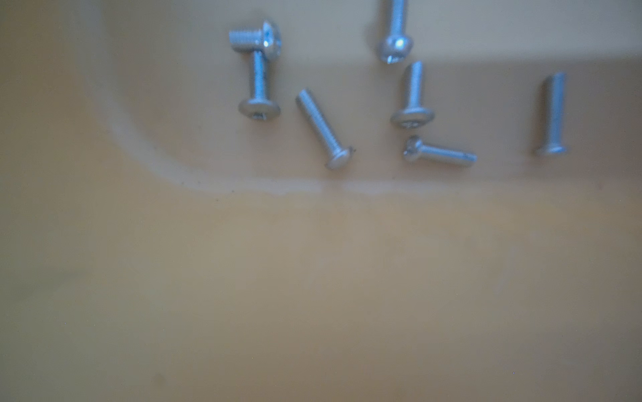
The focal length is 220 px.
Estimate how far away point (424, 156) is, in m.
0.072
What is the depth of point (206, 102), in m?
0.070
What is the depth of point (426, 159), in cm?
7.4
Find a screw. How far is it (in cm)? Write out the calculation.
Position in the image: (339, 154)
Edges: (296, 99), (344, 164)
Apparent size = √((344 − 296)² + (164 − 99)²) = 81 px
Real size ≈ 2.4 cm
Distance from the camera = focal length × real size ÷ apparent size = 220 × 2.4 ÷ 81 = 6.5 cm
